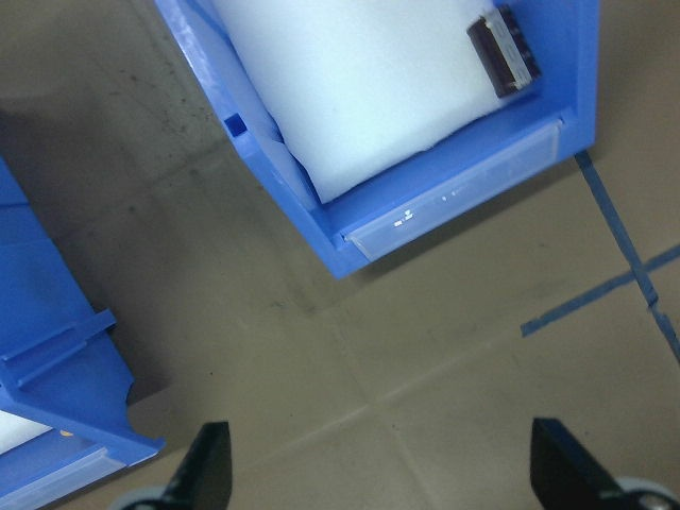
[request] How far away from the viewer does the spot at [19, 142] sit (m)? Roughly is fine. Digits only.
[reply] 0.39
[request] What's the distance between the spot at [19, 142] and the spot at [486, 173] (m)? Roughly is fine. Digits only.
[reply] 0.36
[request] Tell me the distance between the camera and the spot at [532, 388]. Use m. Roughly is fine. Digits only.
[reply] 0.41
